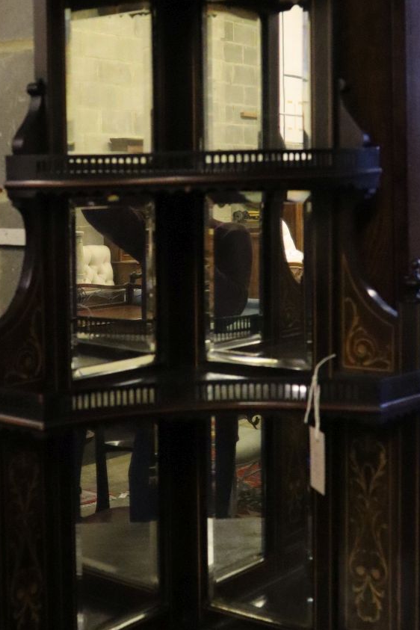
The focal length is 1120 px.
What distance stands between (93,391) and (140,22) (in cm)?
61

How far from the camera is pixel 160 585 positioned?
193cm

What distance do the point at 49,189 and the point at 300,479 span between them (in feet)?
2.12

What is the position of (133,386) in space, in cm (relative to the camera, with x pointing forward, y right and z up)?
(168, -11, -11)

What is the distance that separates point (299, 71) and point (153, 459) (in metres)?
0.69

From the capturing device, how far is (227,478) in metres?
1.90

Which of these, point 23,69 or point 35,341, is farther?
point 23,69

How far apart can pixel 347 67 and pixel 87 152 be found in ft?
1.38

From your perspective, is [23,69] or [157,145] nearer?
[157,145]

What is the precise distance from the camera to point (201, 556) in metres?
1.93

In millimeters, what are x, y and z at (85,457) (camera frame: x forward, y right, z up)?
(1801, -199, -228)

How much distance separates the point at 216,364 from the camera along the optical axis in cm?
184

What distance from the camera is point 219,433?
1.89m

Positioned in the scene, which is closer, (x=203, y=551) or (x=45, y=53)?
(x=45, y=53)

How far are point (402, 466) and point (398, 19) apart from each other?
66 centimetres

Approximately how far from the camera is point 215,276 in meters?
1.86

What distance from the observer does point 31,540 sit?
5.60 feet

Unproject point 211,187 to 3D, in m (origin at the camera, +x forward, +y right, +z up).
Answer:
(1.56, 0.00, 0.18)

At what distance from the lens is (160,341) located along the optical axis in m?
1.86

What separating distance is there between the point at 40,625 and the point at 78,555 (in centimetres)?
12

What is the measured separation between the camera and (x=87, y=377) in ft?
5.71
